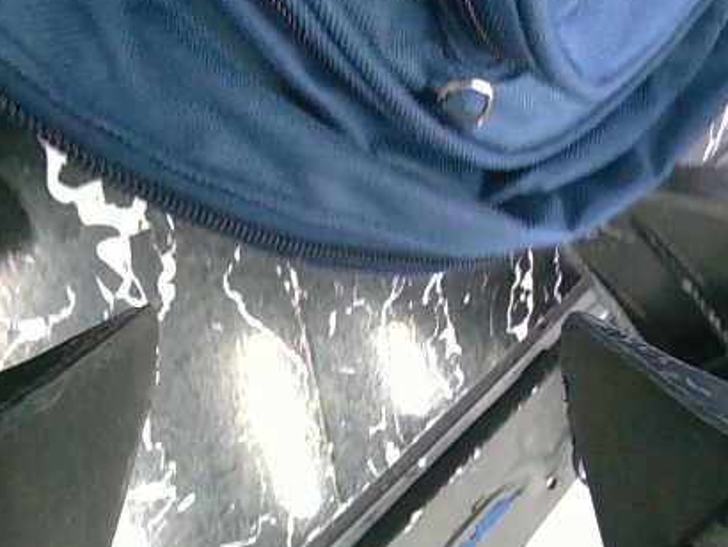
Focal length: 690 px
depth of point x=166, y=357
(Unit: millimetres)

204 millimetres or so.

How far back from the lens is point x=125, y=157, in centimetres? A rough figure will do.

I'd estimate 14 centimetres.

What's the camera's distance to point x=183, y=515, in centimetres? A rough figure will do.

Approximately 23 centimetres.

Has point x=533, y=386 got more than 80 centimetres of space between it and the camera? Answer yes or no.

no

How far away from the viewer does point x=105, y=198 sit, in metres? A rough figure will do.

0.17 metres or so.

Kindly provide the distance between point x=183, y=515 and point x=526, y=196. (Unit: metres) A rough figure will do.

Approximately 0.15 metres.

